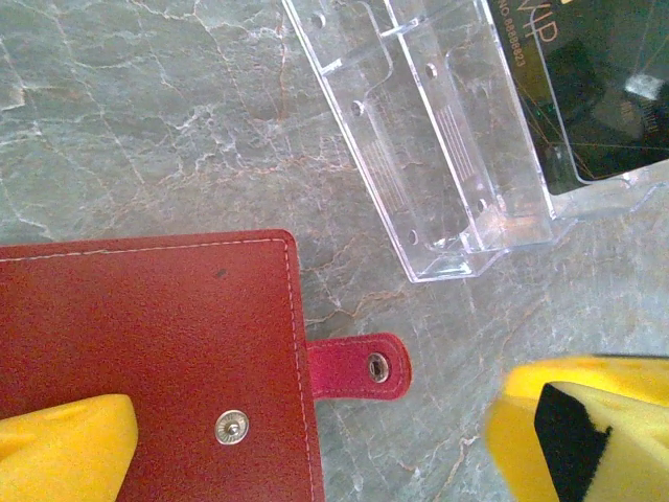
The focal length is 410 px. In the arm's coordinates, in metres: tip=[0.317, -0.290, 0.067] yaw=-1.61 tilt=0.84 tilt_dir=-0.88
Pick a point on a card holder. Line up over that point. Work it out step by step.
Card holder: pixel (147, 346)
Spot straight below the gripper: (269, 380)
Error right in the picture ≈ -0.032 m
Error up in the picture ≈ 0.013 m
Picture right, in the arm's axes = (cos(yaw), sin(yaw)) = (cos(-1.61), sin(-1.61)) = (-0.039, -0.999)
Picture up, in the arm's axes = (-sin(yaw), cos(yaw)) = (0.999, -0.039)
Move = error right * picture right + error up * picture up = -0.032 * (-0.039, -0.999) + 0.013 * (0.999, -0.039) = (0.014, 0.031) m
New position = tip + move = (0.317, -0.290) + (0.014, 0.031) = (0.331, -0.259) m
Distance to move = sqrt(0.014^2 + 0.031^2) = 0.034 m
Lined up already (within 0.02 m)? 0.034 >= 0.02, so no
